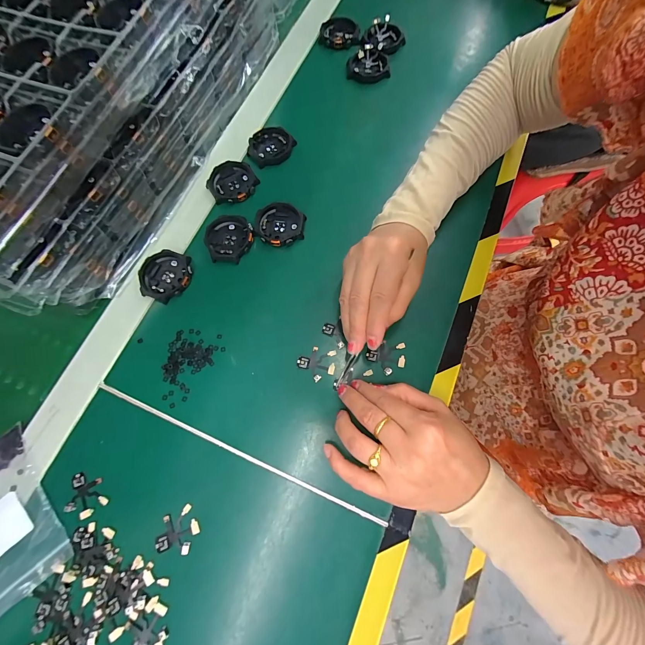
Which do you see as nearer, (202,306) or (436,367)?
(436,367)

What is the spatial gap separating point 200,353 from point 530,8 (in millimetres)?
668

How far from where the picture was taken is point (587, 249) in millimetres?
204

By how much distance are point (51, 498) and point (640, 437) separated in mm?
421

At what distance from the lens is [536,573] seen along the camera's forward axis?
0.208m

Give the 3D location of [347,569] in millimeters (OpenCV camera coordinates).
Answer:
(19, 190, 227)

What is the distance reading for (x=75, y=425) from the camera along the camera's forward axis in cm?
26.7

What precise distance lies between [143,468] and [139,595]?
89mm

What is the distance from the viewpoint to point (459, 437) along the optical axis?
215mm

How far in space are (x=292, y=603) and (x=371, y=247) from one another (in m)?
0.278

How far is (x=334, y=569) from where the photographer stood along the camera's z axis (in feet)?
0.750

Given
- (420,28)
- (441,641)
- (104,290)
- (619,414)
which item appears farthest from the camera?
(441,641)

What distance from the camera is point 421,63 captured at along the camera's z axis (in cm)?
52.5

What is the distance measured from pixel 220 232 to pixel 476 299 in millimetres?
275

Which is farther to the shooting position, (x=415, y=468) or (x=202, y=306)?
(x=202, y=306)

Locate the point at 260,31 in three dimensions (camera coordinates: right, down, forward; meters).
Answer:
(-0.077, -0.364, 0.370)

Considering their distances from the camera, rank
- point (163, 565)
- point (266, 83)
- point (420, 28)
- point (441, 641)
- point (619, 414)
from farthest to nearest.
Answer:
point (441, 641) → point (420, 28) → point (266, 83) → point (163, 565) → point (619, 414)

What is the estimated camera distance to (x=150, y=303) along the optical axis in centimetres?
29.9

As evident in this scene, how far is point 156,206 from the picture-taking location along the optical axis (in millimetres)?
324

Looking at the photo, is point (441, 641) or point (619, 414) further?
point (441, 641)

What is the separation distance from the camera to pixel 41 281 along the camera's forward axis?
0.249 m

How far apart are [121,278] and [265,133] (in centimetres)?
23.4

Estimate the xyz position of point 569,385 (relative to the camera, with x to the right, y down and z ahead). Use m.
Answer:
(0.175, 0.045, 0.210)
